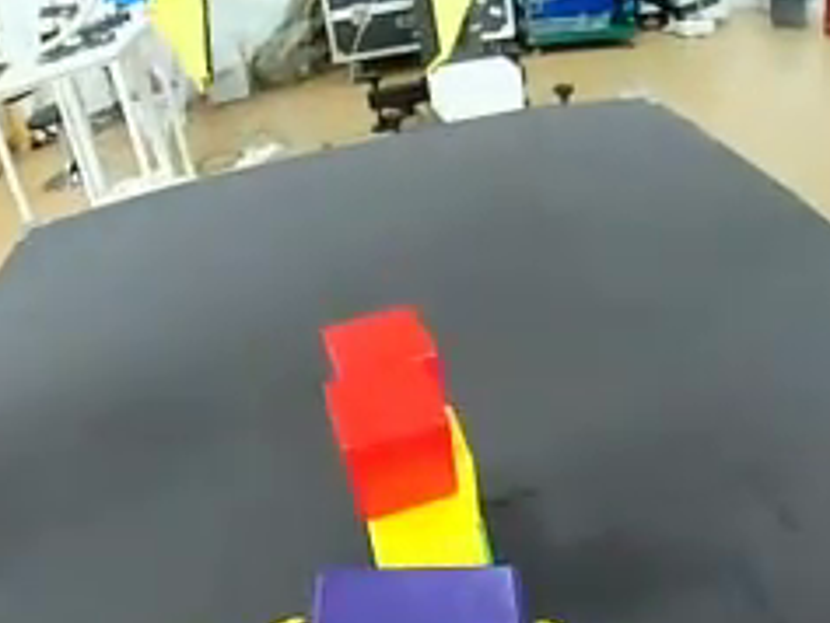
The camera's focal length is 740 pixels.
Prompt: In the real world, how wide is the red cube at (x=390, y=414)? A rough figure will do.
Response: 3 centimeters.

